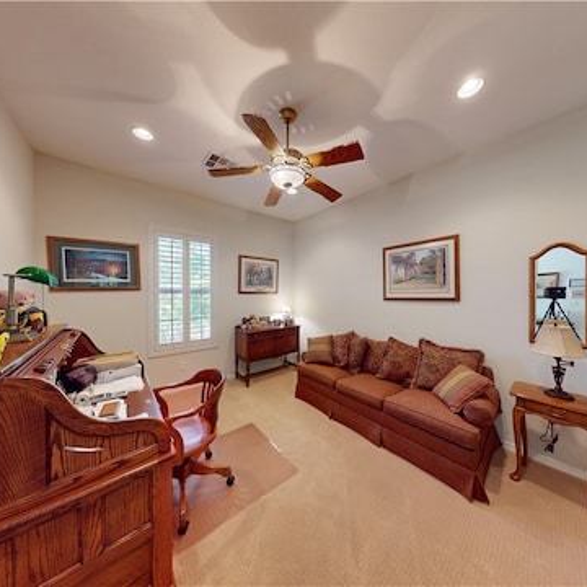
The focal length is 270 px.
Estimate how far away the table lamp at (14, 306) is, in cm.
119.6
